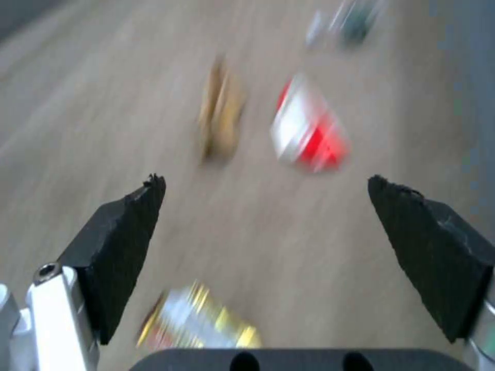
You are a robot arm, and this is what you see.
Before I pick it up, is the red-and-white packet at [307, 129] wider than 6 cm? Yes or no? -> yes
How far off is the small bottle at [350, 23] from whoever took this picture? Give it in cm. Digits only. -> 59.9
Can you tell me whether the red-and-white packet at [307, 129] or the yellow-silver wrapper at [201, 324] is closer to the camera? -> yellow-silver wrapper
